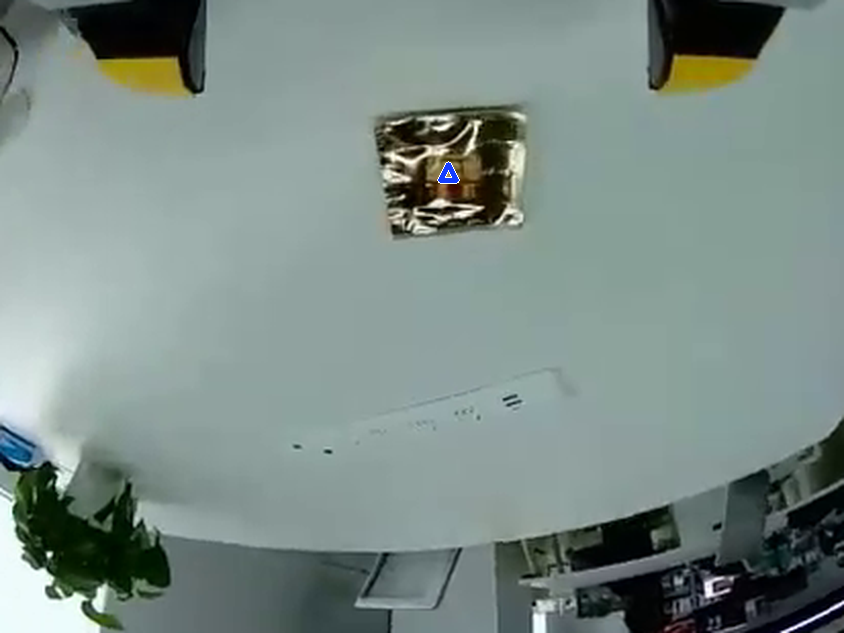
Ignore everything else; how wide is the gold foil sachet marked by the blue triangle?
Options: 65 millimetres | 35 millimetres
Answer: 65 millimetres
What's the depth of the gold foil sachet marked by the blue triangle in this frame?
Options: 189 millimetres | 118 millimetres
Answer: 189 millimetres
